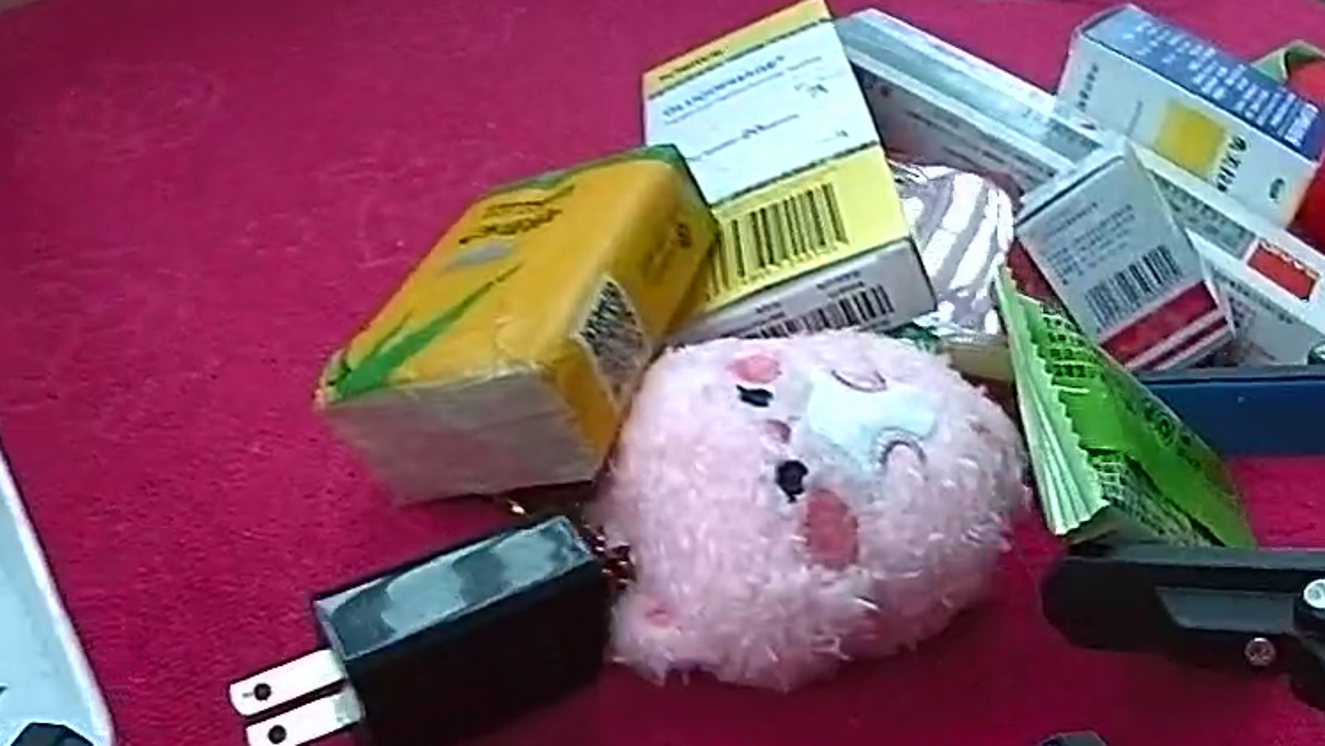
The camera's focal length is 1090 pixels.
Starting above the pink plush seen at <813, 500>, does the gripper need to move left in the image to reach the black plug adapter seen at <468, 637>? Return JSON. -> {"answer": "yes"}
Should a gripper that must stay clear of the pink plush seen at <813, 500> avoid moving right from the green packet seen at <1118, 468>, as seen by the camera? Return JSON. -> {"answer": "no"}
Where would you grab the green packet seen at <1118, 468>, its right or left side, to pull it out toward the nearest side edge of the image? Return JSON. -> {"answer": "right"}
